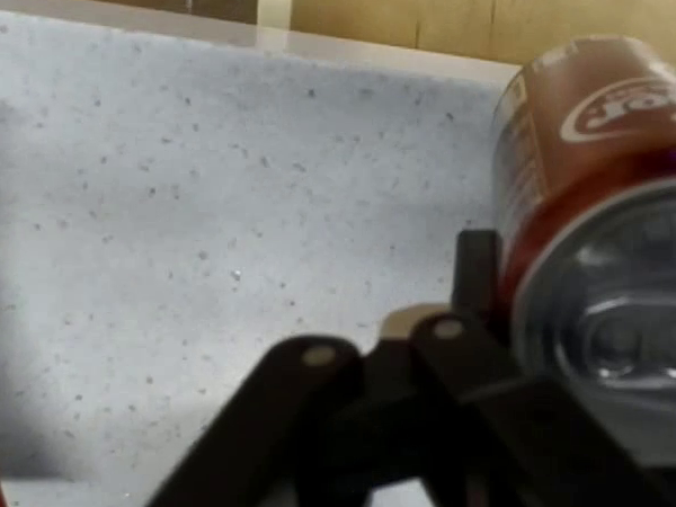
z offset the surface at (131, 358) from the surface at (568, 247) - 17.8 centimeters
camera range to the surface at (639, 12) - 36.1 centimeters
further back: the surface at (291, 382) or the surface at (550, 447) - The surface at (291, 382)
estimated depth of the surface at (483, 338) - 12.0 centimeters
